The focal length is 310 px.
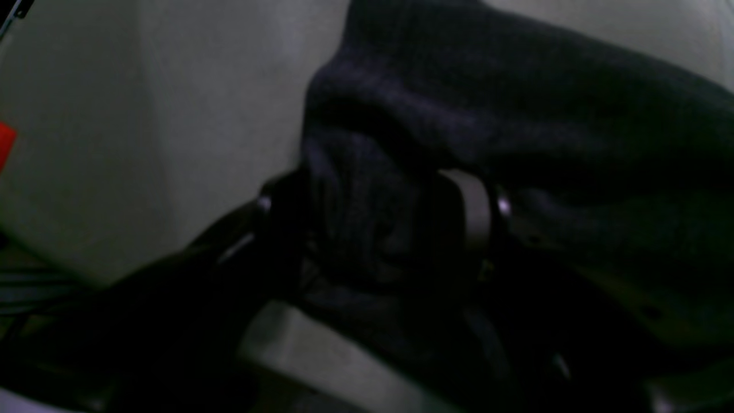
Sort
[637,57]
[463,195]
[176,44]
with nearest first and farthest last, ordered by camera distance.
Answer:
[463,195] < [637,57] < [176,44]

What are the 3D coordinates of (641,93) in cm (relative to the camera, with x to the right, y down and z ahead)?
(9.2, -4.0, 10.6)

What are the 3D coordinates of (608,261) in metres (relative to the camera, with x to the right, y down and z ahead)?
(0.077, 0.017, 0.101)

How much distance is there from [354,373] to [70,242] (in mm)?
137

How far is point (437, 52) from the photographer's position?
11.8 cm

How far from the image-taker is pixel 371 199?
0.371 feet

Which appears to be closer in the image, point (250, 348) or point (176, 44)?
point (250, 348)

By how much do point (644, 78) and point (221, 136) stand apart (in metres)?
0.165

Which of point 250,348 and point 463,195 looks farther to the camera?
point 250,348

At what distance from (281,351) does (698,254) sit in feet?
0.477

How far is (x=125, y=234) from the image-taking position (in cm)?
13.4

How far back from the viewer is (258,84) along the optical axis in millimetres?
142

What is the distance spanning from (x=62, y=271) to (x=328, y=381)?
0.128m

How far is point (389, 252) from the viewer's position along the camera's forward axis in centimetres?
11.0

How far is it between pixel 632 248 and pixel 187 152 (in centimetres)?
17.6

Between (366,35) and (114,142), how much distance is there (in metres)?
0.125

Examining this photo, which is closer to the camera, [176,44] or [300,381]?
[300,381]

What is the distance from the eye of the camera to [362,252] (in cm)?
11.0

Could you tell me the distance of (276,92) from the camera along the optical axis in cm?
14.1

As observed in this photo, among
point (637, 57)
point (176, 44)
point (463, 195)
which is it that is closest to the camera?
point (463, 195)

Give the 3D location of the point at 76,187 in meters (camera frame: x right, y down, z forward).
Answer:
(-0.136, -0.010, 0.141)

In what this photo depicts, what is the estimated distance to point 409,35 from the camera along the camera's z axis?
121 millimetres

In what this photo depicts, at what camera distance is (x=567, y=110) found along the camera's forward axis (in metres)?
0.111
